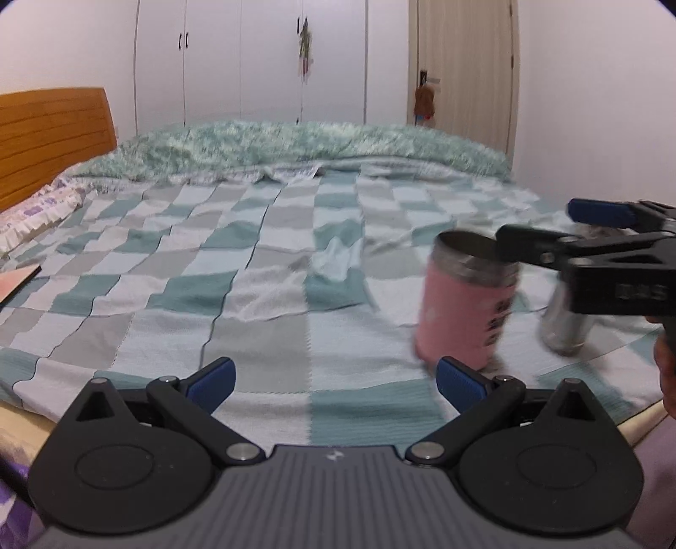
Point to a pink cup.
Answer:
[465, 308]

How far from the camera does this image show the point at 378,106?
1949 millimetres

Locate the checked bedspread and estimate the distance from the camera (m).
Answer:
(262, 270), 0.394 m

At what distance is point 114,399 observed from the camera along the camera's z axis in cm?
6.9

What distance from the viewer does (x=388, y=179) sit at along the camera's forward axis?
93.7 centimetres

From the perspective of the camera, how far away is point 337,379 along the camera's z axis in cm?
25.9

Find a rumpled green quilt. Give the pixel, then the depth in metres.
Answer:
(296,148), 1.010 metres

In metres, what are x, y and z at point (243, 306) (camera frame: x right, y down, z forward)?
(-0.105, 0.027, 0.343)

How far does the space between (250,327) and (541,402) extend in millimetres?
277

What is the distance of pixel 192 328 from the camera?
0.992 ft

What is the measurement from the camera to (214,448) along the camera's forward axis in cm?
6.1

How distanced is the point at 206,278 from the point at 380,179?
0.695m

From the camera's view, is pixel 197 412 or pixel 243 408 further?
pixel 243 408

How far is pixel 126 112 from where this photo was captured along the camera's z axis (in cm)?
168.5

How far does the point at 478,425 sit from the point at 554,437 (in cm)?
2.1

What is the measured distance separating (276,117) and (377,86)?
733 mm

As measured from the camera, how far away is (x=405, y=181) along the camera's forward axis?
92.9cm

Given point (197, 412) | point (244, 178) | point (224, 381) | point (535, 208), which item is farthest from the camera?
point (244, 178)

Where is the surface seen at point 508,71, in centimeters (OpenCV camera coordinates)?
(132.4, -163.5, 177.8)

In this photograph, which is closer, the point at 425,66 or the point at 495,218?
the point at 495,218
